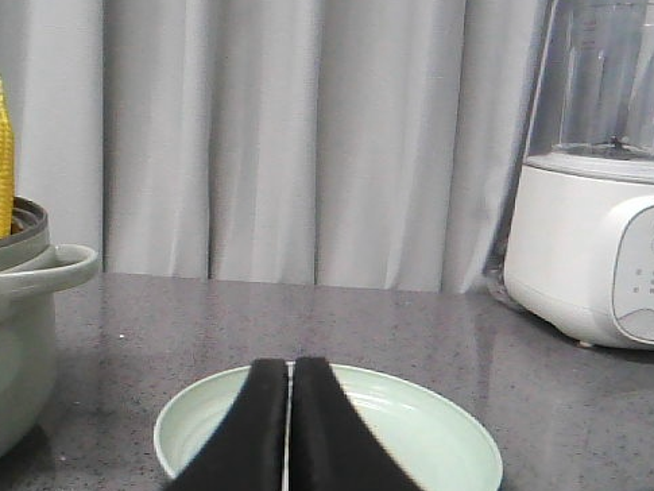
1. Hey, which is nearer the camera, point (625, 366) or point (264, 395)?
point (264, 395)
2. Along the viewing direction, how far away is point (6, 126)?
approx. 41.3 cm
3. Under 40 cm from the camera, point (567, 261)? Write 1 for yes and 0 for no.
0
4. Depth estimate for point (607, 259), please.
approx. 62.1 cm
5. Which of the two, point (120, 92) or point (43, 332), is further from the camera?
point (120, 92)
6. how far is it point (625, 366) to point (567, 261)
approx. 10.8 cm
7. Q: distance between point (264, 395) and point (607, 259)?
approx. 58.3 cm
